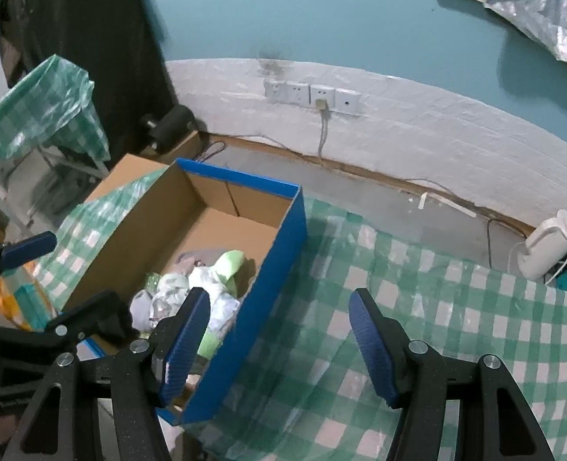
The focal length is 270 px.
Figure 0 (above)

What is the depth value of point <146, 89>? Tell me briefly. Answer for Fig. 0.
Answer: Along the camera's viewing axis, point <146, 89> is 36.4 inches out.
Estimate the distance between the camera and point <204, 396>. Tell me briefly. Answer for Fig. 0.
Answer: Along the camera's viewing axis, point <204, 396> is 9.1 inches out.
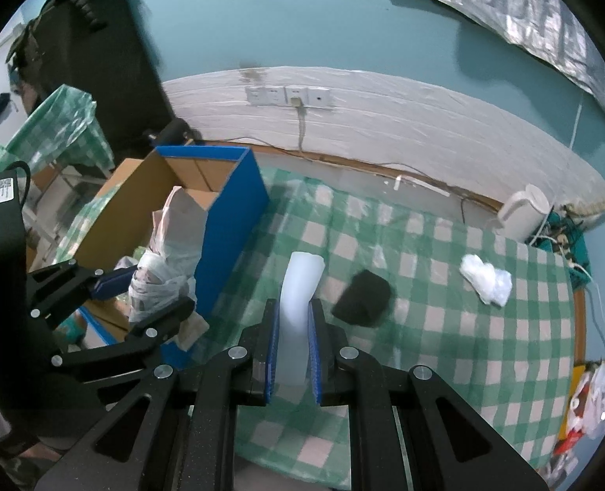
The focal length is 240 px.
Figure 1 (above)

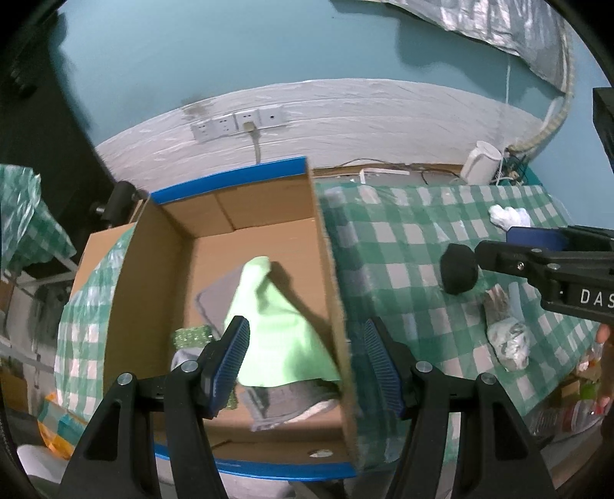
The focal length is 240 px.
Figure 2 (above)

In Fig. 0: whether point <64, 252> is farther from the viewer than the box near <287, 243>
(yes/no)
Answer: yes
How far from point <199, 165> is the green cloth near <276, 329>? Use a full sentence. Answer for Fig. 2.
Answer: The 3D distance between the green cloth near <276, 329> and point <199, 165> comes to 34.7 inches.
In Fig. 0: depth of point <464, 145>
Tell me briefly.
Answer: The scene depth at point <464, 145> is 26.7 inches.
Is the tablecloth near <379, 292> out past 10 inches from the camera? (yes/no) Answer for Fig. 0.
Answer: yes
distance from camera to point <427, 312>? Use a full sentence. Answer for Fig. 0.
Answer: From the look of it, point <427, 312> is 13.3 inches from the camera.
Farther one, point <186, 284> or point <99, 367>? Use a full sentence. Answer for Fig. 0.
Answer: Between point <186, 284> and point <99, 367>, the greater distance from the camera belongs to point <186, 284>.
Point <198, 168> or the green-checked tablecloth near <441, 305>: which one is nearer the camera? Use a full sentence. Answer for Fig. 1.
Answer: Of point <198, 168> and the green-checked tablecloth near <441, 305>, the lower depth value goes to the green-checked tablecloth near <441, 305>.
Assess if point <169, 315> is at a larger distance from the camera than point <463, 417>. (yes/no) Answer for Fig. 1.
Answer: yes
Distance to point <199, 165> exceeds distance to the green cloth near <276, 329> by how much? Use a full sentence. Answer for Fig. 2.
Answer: Taking the green cloth near <276, 329> as the reference, point <199, 165> is farther away by 25.2 inches.
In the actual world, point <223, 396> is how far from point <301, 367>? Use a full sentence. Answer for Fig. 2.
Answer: A straight line from point <223, 396> to point <301, 367> would be 5.2 inches long.
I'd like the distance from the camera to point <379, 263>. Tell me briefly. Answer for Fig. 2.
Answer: Measured from the camera, point <379, 263> is 11.5 inches away.
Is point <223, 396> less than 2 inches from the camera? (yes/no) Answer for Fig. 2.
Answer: no
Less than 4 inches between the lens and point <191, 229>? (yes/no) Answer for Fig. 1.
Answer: no
